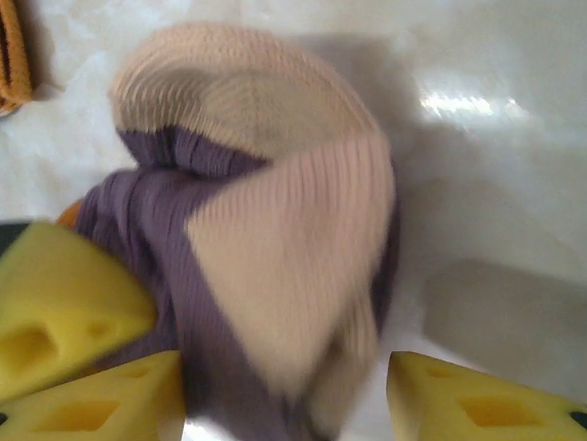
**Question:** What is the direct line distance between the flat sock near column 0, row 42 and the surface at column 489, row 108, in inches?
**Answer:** About 6.9 inches

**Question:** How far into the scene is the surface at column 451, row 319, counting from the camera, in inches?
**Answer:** About 3.8 inches

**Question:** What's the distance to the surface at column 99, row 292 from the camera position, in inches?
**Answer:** About 3.6 inches

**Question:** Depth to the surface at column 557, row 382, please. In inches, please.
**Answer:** About 3.5 inches

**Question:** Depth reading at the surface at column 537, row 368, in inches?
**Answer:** About 3.5 inches

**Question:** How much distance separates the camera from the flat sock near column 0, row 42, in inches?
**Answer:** About 6.0 inches

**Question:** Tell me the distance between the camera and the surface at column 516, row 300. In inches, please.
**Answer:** About 3.5 inches

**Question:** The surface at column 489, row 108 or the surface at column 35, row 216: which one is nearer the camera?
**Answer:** The surface at column 489, row 108

